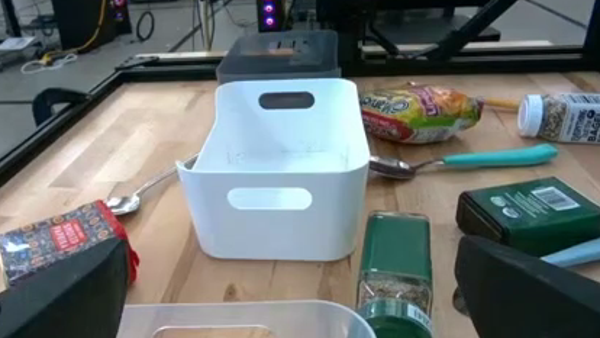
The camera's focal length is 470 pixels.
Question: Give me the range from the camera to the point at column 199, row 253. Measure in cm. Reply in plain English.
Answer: Maybe 36.7 cm.

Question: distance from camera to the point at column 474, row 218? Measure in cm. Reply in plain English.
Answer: The depth is 36.8 cm.

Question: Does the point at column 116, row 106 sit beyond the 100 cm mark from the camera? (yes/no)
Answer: No

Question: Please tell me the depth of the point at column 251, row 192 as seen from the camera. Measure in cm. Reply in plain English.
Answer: 32.2 cm.

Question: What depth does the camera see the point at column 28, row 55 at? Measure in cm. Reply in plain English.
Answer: I'd estimate 407.4 cm.

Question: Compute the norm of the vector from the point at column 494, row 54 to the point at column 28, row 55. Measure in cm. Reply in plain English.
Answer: 442.3 cm or so.

